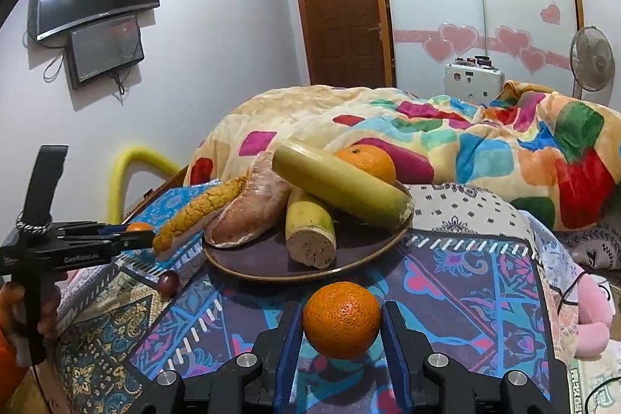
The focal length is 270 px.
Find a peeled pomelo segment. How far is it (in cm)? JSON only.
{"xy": [251, 213], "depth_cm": 22.3}
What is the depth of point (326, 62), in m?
2.274
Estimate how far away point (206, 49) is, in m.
1.248
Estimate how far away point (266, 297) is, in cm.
18.7
